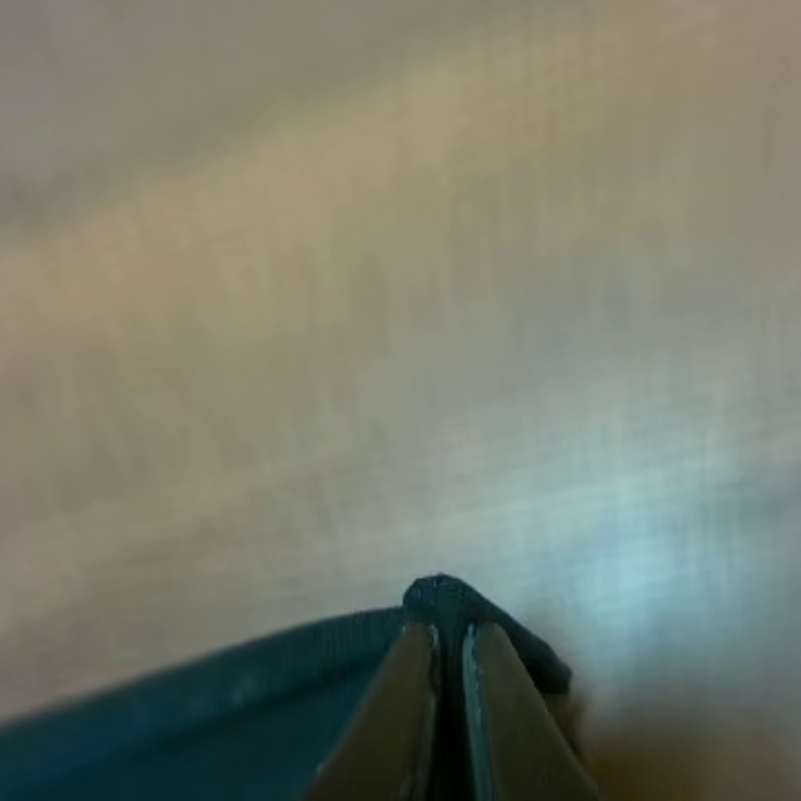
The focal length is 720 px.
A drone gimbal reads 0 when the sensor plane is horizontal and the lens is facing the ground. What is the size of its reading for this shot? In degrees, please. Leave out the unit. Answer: 29
